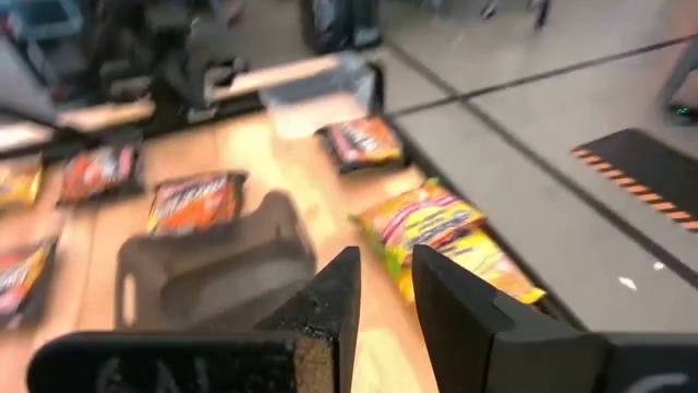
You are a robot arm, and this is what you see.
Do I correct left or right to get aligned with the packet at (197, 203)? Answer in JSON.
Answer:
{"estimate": "left"}
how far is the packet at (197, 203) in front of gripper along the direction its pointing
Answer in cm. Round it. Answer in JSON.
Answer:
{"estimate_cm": 36}
